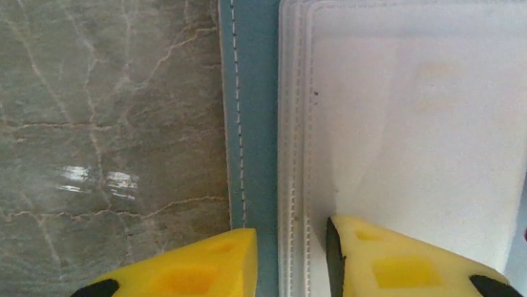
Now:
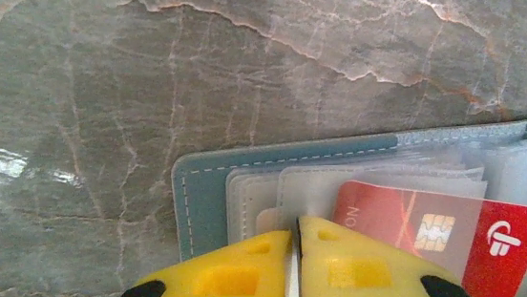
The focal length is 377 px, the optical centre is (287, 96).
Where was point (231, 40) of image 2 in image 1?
out of view
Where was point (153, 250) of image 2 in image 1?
[132, 159]
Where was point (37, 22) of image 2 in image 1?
out of view
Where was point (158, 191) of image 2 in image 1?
[124, 89]
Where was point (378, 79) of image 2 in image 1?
out of view
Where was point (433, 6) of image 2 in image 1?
out of view
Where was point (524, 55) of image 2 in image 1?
out of view
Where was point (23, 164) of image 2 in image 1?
out of view
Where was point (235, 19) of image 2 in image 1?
out of view
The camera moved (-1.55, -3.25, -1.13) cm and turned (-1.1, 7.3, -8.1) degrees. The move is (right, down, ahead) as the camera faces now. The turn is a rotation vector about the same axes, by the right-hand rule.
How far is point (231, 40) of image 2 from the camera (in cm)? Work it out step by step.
Match in image 1: out of view, so can't triangulate
Estimated depth: about 8.4 cm
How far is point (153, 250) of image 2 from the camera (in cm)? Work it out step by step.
Match in image 1: (132, 159)
Lens distortion: small
Without the rotation = (132, 159) rotated by (1.1, -7.3, 8.1) degrees = (66, 128)
Parallax in y = 128 - 250 = -122 px
Pixels from centre = 128 - 96 = 32 px
Depth = (focal length * move down - pixels from centre * move ahead) / parallax = (377 * (-3.25) - 32 * (-1.13)) / (-122) = (-1225.25 - (-36.16)) / (-122) = -1189.09 / (-122) = 9.7 cm
